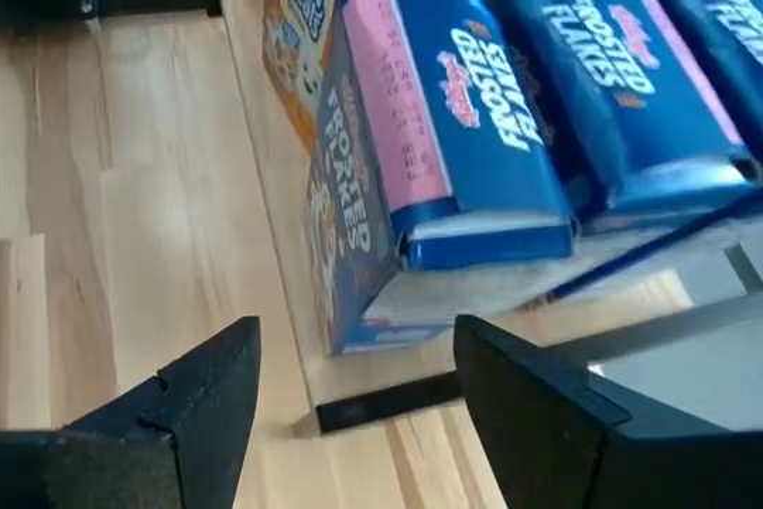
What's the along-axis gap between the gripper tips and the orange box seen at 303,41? 114 millimetres.
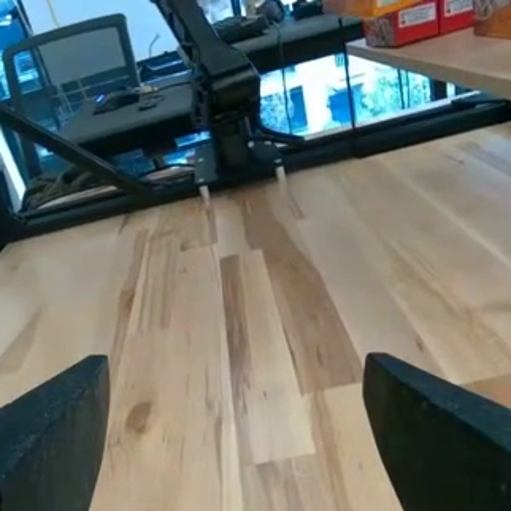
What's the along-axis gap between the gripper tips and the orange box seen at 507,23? 351 millimetres.
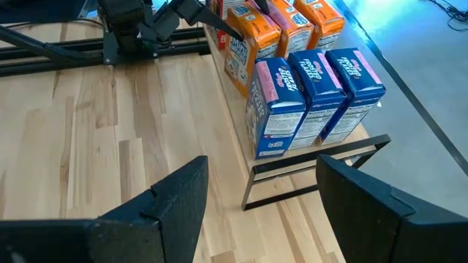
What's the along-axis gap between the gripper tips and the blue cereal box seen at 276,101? 148 millimetres.
